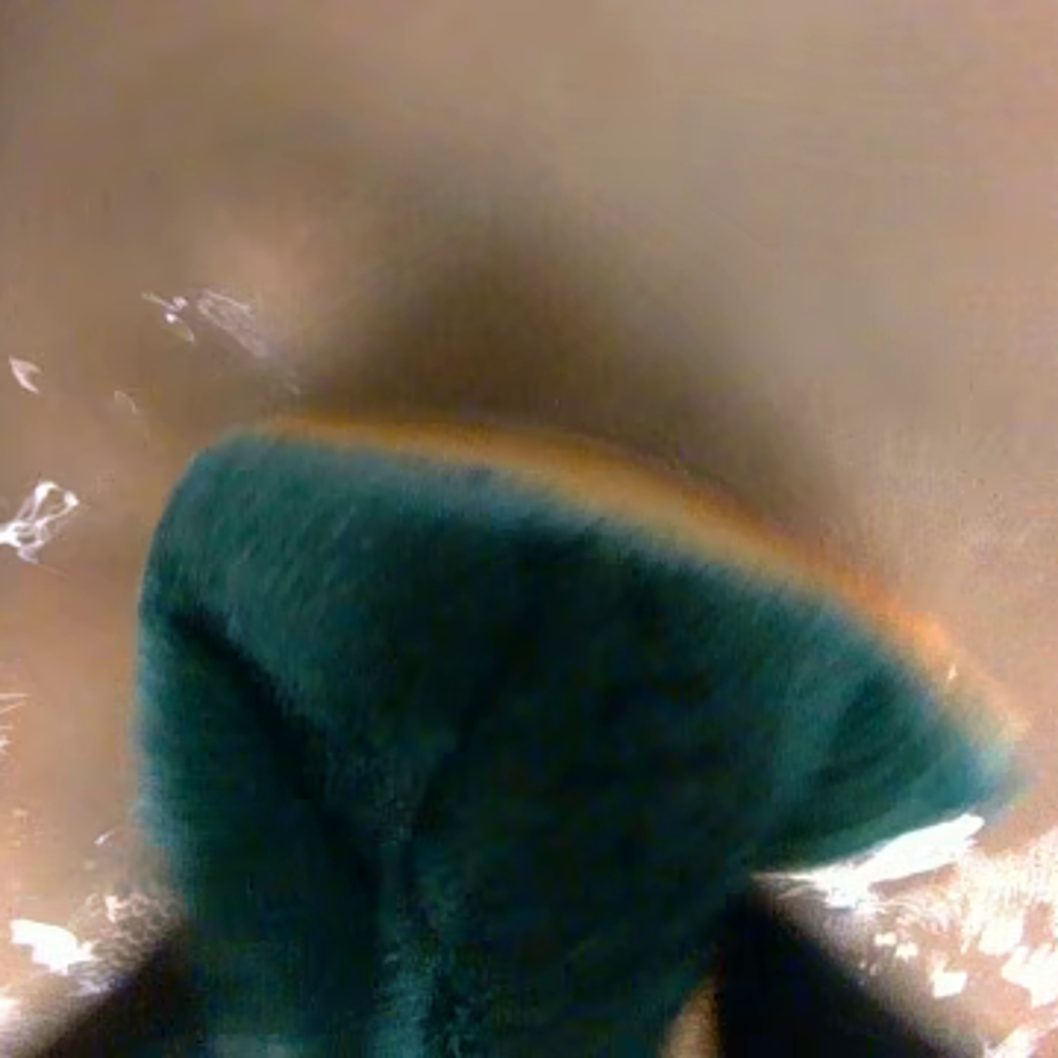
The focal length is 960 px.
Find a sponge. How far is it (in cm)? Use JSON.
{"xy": [527, 706], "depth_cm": 8.9}
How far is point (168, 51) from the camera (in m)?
0.08
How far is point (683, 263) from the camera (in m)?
0.09
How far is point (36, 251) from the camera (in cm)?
8.4
